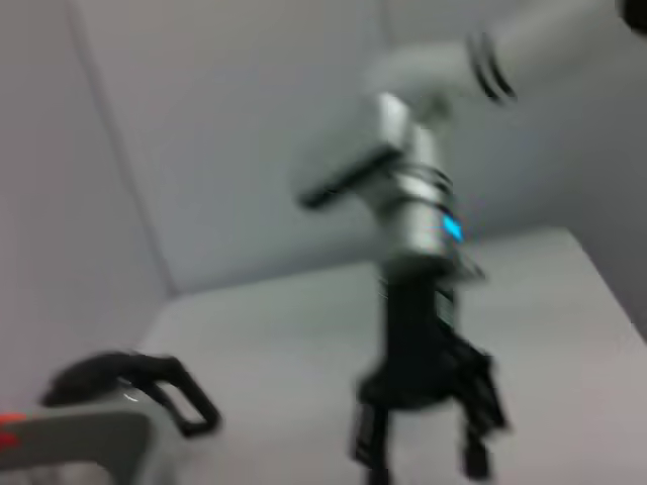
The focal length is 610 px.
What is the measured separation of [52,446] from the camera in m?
0.39

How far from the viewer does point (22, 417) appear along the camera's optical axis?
0.39 metres

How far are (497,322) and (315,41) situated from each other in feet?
1.38

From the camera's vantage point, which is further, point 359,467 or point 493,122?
point 493,122

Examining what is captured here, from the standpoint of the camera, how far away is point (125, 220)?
0.83 m

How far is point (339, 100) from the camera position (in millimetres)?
830

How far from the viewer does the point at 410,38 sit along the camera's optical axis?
79.7 cm

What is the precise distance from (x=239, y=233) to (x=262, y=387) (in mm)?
289

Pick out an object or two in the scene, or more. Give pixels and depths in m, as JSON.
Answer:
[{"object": "plain pale grey wall", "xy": [203, 132], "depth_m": 0.855}]

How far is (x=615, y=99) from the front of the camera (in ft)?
2.62

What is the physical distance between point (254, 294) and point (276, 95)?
28.8cm

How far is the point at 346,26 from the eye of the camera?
2.607ft

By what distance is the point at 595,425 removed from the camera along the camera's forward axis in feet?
1.70

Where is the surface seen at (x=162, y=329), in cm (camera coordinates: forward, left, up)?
(87.7, 21.9, -11.8)

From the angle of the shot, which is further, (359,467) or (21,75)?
(21,75)

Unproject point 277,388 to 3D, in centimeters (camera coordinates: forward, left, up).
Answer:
(67.8, 4.3, -15.6)

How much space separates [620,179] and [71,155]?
71.1 centimetres

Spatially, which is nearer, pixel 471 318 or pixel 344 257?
pixel 471 318
